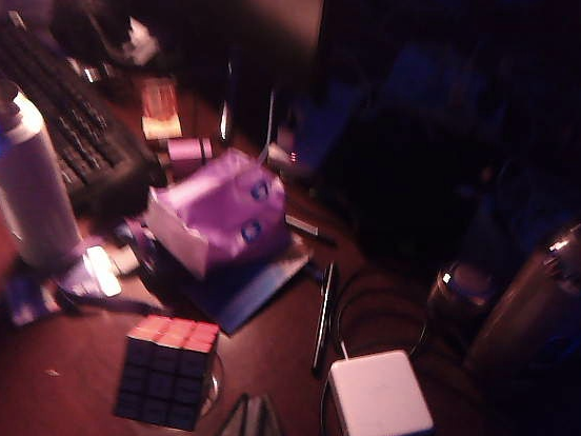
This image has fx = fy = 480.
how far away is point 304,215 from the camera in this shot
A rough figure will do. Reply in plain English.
Point 304,215 sits about 25 in away.
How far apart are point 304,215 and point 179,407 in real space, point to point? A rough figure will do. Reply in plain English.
About 13 in apart.
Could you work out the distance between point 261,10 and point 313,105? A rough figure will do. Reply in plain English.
I'd say 7 in.
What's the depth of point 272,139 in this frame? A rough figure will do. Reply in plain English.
I'd estimate 26 in.
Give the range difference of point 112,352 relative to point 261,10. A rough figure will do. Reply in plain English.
About -4 in.
